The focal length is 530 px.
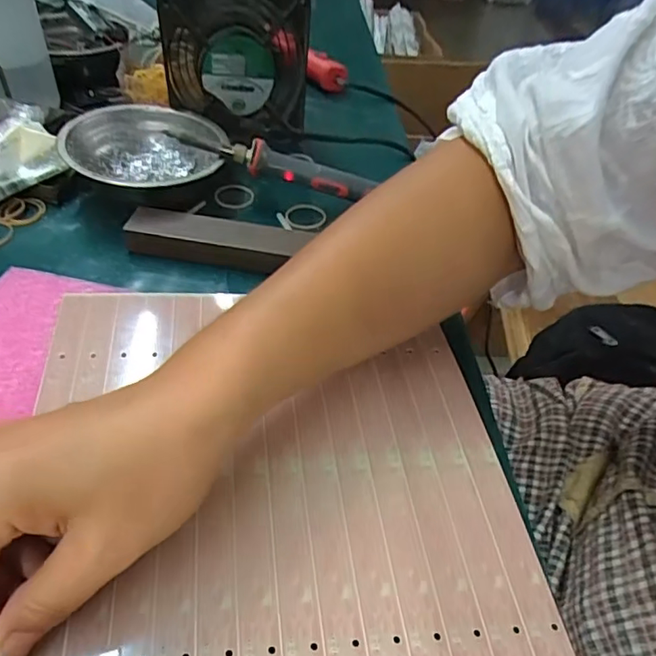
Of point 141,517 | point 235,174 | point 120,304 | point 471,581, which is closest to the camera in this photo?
point 141,517

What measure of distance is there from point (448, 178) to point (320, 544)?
0.620ft

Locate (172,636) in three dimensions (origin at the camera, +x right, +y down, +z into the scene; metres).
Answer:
(-0.063, 0.125, 0.194)

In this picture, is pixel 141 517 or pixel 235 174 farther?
pixel 235 174

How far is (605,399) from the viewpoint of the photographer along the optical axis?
0.42m

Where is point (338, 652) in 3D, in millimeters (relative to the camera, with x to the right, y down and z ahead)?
(4, 131, 197)

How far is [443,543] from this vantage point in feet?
0.79

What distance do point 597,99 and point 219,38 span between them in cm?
33.3

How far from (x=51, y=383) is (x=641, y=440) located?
14.00 inches

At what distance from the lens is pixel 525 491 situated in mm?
379

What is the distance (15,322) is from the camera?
1.039 ft

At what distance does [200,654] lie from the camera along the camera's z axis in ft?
0.62

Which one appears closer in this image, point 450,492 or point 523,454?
point 450,492

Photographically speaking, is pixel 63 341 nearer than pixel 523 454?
Yes

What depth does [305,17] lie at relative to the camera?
0.48m

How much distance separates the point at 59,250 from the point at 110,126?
13.1 centimetres

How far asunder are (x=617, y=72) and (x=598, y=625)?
266 millimetres

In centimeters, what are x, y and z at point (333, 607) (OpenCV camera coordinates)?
(0.2, 11.9, 21.0)

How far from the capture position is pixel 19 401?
0.894 feet

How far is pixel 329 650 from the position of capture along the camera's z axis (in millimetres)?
197

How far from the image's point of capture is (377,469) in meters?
0.27

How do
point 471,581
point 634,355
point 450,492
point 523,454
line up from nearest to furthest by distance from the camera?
point 471,581 < point 450,492 < point 523,454 < point 634,355

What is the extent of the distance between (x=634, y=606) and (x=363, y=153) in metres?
0.42
